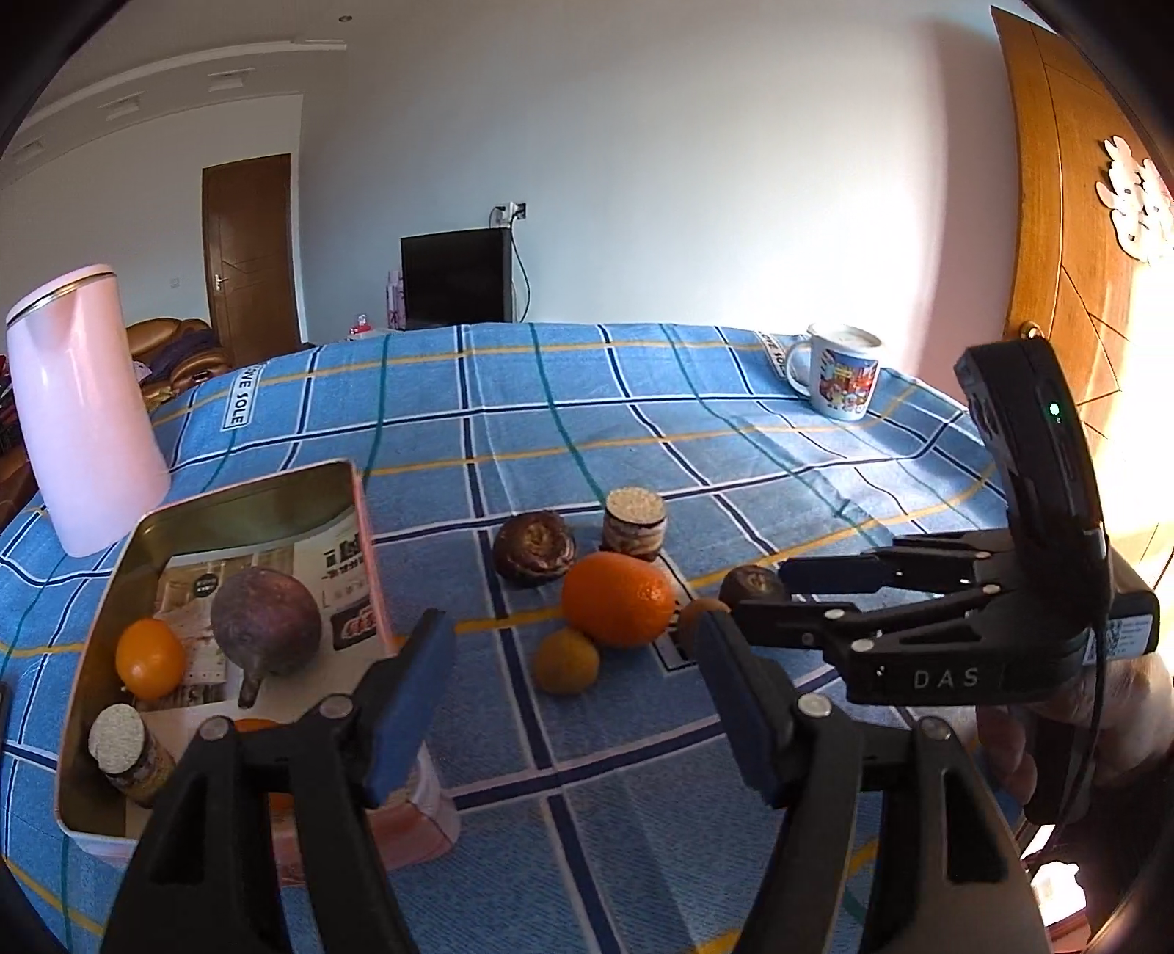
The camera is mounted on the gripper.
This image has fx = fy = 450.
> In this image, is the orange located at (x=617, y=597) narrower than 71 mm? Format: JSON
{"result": true}
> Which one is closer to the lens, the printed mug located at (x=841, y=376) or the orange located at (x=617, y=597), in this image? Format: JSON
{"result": "orange"}
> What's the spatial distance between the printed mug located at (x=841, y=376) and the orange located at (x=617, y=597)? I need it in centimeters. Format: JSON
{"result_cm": 41.2}
